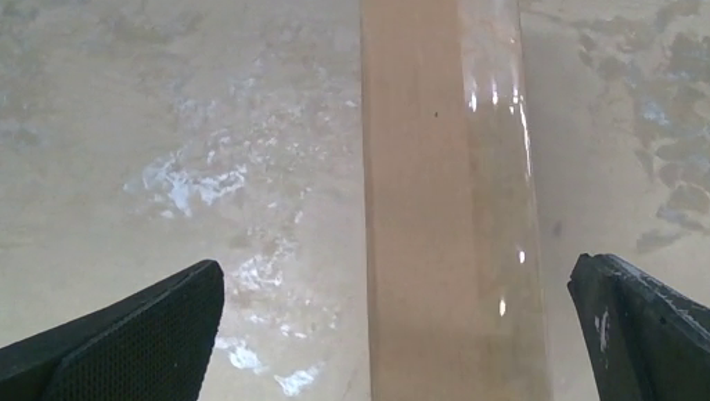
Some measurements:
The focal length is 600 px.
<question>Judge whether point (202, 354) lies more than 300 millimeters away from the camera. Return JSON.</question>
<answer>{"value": false}</answer>
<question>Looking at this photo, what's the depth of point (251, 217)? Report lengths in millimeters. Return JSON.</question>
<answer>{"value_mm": 403}</answer>
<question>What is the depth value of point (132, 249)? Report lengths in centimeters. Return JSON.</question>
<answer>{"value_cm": 40.8}</answer>
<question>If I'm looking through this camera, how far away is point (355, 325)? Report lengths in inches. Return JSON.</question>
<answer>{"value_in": 15.1}</answer>
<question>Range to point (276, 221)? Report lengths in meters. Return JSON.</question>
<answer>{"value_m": 0.401}</answer>
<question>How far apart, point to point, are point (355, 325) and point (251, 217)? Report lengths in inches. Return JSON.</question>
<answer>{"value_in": 3.8}</answer>
